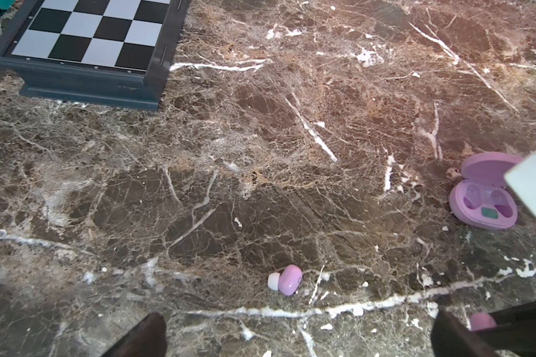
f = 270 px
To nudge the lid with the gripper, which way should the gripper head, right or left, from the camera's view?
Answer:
right
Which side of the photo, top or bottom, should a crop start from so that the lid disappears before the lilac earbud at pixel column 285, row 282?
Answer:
top
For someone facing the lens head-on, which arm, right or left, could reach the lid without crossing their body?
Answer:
left
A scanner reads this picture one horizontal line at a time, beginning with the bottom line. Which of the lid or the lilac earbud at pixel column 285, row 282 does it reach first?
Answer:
the lilac earbud
